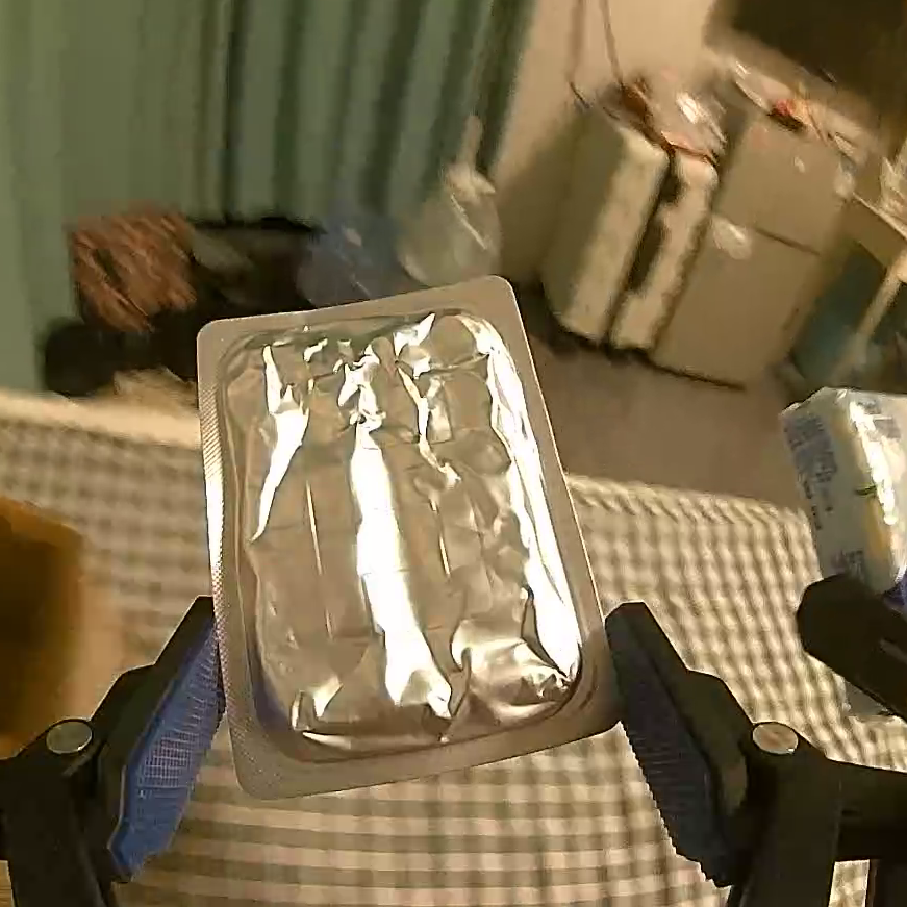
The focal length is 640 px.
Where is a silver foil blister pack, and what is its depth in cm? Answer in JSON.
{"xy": [394, 535], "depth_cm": 11.2}
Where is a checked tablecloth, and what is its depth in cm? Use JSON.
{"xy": [467, 900], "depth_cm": 27.1}
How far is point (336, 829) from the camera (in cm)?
28.8
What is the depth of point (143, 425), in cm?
43.8
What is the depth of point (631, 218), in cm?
143.9
